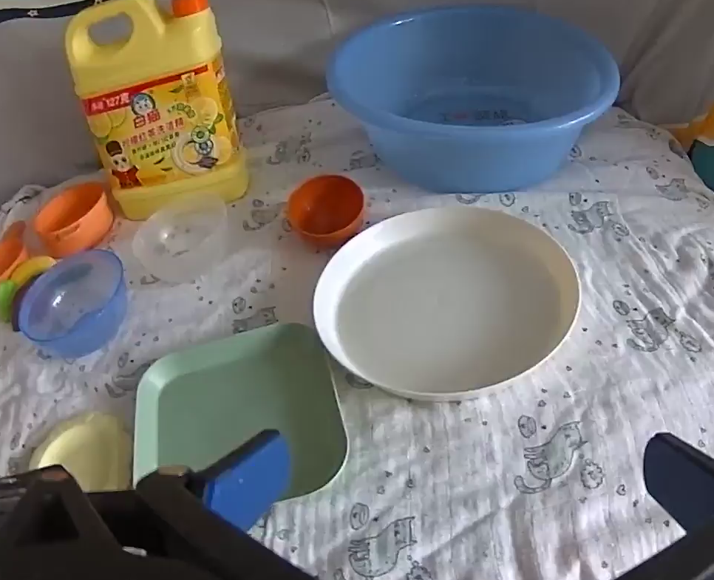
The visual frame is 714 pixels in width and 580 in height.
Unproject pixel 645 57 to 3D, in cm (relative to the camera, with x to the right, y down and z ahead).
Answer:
(32.7, -28.1, 54.1)

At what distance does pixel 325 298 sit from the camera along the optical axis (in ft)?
1.340

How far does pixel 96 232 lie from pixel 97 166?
0.200 m

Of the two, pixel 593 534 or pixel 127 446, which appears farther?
pixel 127 446

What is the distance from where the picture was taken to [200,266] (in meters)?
0.456

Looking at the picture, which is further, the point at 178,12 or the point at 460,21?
the point at 460,21

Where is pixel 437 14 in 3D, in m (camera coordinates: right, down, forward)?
(0.079, -0.308, 0.554)

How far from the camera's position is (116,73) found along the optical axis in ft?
1.460

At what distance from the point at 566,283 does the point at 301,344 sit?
19.5cm

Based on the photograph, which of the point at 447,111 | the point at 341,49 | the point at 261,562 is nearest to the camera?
the point at 261,562

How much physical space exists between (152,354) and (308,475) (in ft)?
0.567

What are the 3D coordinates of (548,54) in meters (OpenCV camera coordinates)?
(0.197, -0.257, 0.527)

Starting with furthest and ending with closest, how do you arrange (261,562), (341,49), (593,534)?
(341,49) > (593,534) > (261,562)

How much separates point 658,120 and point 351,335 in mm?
482

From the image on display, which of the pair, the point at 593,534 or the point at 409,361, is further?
the point at 409,361

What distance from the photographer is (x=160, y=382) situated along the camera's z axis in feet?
1.265

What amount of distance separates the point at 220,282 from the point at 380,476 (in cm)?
22.8

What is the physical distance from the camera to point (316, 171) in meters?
0.560

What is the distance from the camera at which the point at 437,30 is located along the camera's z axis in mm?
564

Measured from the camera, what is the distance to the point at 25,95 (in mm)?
609

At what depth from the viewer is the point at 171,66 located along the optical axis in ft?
1.465

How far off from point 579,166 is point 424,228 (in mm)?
177

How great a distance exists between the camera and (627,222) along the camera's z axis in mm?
433
